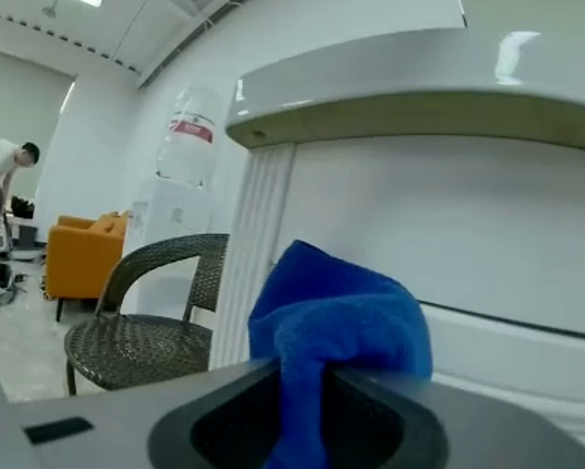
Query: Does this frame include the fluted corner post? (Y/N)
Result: Y.
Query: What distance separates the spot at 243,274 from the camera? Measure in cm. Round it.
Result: That's 18 centimetres.
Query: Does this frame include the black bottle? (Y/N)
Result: N.
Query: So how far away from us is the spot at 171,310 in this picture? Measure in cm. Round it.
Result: About 85 centimetres from the camera.
